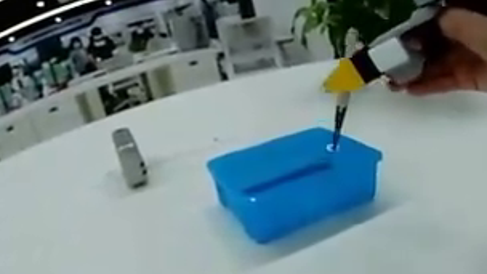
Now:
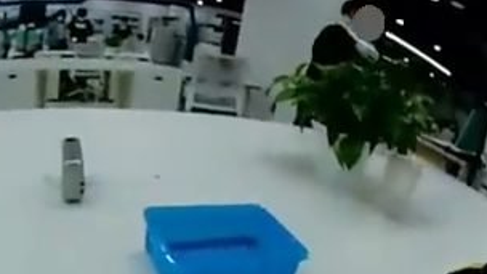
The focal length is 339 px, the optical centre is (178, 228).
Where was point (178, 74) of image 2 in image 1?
[210, 53]
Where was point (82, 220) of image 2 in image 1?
[150, 198]
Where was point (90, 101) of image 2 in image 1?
[136, 105]
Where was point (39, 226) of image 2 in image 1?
[109, 216]
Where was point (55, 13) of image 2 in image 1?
[71, 42]
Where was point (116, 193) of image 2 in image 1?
[179, 164]
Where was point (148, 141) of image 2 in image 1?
[197, 114]
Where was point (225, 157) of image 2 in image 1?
[276, 104]
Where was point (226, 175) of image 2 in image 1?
[282, 118]
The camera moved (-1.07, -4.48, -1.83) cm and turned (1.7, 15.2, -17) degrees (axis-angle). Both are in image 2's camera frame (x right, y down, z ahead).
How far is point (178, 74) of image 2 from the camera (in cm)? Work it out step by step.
Match in image 1: (210, 53)
Lens distortion: too large to triangulate
Depth ≈ 259.3 cm
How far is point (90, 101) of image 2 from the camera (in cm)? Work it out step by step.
Match in image 1: (136, 105)
Lens distortion: too large to triangulate
Depth ≈ 467.0 cm
